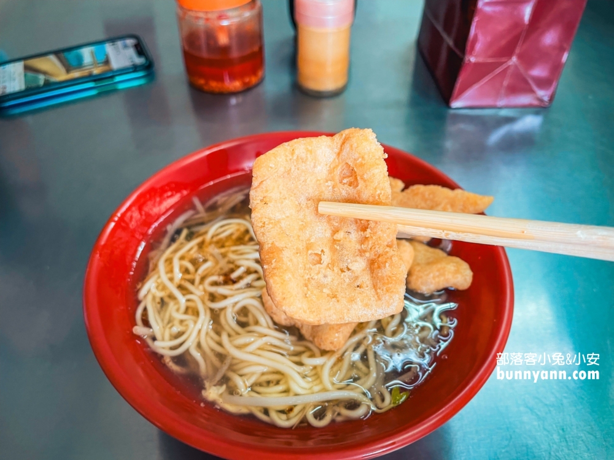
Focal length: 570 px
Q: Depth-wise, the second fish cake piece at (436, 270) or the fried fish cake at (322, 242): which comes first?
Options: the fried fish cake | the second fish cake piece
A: the fried fish cake
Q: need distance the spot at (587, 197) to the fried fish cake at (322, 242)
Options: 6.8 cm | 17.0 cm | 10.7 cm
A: 17.0 cm
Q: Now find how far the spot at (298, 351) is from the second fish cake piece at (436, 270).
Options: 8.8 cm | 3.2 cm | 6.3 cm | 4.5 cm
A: 6.3 cm
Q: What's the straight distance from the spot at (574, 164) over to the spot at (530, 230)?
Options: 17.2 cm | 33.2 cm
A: 17.2 cm
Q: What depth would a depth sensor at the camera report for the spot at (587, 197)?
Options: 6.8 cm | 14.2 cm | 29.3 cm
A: 29.3 cm
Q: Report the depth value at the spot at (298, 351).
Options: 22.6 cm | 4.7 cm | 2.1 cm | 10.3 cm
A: 22.6 cm
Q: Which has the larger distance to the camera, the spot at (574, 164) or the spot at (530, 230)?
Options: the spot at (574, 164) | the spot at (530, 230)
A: the spot at (574, 164)
